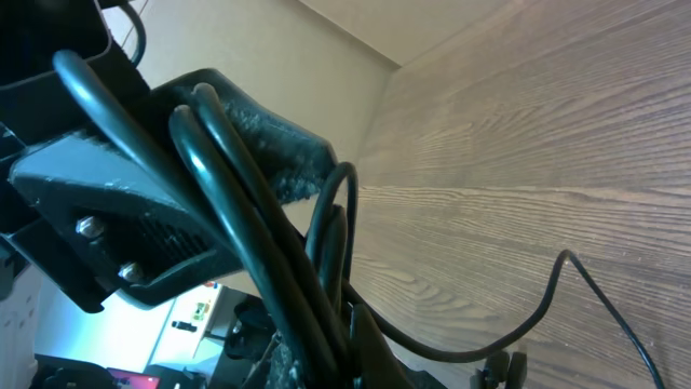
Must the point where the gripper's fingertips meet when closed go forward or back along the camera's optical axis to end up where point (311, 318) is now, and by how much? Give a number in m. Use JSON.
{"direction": "back", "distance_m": 0.029}

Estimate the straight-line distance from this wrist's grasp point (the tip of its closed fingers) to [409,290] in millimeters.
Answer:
513

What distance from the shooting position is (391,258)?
2.191 feet

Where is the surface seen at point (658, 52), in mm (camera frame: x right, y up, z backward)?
(327, 146, -362)

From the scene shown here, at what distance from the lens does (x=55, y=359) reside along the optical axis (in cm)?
36.5

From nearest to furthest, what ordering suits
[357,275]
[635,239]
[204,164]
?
[204,164] → [635,239] → [357,275]

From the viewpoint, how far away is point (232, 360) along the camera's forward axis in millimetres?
3517

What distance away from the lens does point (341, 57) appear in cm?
102.2

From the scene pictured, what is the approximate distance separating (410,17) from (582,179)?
584 mm

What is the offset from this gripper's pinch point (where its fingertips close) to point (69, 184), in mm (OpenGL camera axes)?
(-77, 37, -4)

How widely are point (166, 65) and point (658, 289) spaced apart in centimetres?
99.8

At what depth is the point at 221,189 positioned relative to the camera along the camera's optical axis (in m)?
0.07

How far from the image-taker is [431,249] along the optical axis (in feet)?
1.87

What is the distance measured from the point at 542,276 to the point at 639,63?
9.90 inches

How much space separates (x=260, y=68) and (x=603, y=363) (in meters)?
0.92

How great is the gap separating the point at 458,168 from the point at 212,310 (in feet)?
11.83

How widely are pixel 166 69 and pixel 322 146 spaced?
92.9 cm

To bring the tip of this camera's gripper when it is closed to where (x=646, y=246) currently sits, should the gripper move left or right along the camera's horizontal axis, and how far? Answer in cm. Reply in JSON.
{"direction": "right", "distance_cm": 26.6}

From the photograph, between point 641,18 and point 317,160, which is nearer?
point 317,160

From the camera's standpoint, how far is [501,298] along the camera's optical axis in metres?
0.41

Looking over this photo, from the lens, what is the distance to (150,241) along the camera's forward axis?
11.7 centimetres

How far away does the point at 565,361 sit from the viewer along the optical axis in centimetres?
32.7

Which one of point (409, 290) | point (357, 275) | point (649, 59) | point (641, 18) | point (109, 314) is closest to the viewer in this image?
point (649, 59)

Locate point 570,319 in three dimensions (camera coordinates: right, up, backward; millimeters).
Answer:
(220, -122, -336)

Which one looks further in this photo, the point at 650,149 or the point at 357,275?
the point at 357,275

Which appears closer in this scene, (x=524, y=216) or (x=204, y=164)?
(x=204, y=164)

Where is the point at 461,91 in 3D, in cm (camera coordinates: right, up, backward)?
(22.9, 19.5, -67.4)
